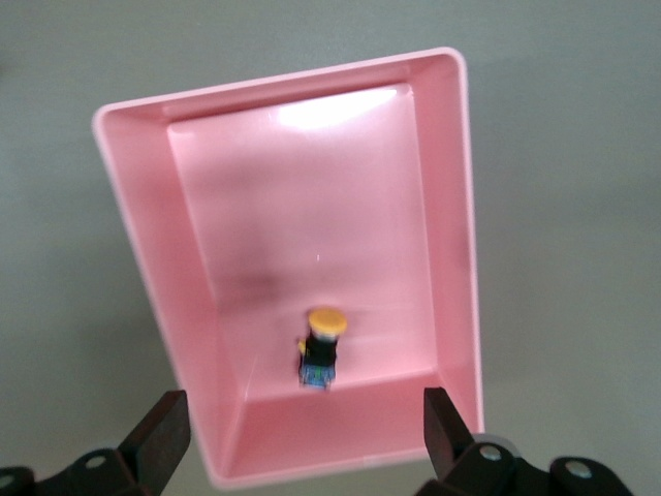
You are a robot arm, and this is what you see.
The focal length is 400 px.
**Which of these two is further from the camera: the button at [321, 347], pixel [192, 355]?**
button at [321, 347]

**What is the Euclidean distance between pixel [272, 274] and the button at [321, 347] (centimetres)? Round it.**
9

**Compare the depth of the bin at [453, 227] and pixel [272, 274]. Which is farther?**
pixel [272, 274]

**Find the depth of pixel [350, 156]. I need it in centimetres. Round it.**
37

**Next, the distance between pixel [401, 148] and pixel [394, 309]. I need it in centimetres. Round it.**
16

